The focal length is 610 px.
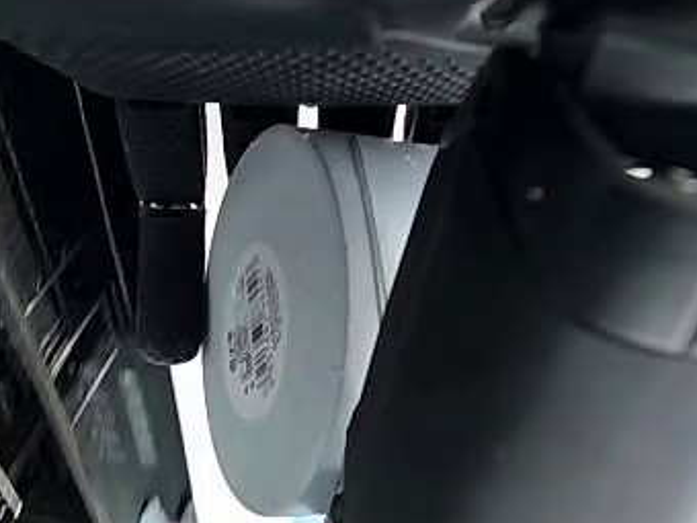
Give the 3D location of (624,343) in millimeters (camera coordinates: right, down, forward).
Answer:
(19, 6, 43)

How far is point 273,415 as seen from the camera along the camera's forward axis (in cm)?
10.5

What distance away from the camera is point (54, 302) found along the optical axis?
34.9cm

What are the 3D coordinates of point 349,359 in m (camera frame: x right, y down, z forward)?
(0.000, 0.014, 0.085)

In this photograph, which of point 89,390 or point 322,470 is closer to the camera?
point 322,470

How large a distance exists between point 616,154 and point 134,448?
1.542 ft

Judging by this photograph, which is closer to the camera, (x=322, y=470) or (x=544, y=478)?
(x=544, y=478)

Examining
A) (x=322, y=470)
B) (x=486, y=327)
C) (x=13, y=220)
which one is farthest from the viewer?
(x=13, y=220)

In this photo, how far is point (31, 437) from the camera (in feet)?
1.59

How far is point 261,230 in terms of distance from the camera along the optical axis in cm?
11.2

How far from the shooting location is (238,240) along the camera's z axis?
121mm

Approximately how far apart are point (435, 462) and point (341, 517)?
19 mm

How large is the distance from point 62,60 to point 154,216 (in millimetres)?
57

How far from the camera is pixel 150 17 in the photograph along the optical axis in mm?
53

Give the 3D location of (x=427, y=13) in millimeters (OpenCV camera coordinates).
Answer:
(7, -21, 52)

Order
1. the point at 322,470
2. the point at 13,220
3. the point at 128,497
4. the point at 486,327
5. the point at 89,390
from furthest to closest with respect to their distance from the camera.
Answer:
the point at 128,497 → the point at 89,390 → the point at 13,220 → the point at 322,470 → the point at 486,327

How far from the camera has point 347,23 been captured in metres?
0.05

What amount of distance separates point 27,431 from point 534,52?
535 millimetres

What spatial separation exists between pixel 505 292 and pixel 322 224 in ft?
0.17

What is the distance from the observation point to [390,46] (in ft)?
0.28

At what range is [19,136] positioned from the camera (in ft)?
0.92

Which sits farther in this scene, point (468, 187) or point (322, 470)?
point (322, 470)
